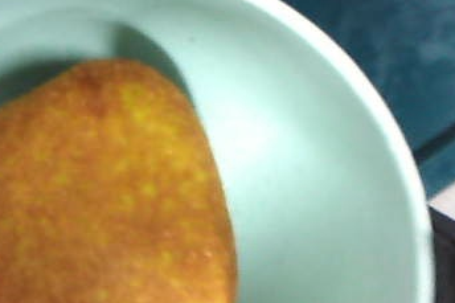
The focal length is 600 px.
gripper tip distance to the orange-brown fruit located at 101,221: 1.7 cm
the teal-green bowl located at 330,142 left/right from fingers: 3.2 cm right
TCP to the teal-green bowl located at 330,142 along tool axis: 1.4 cm
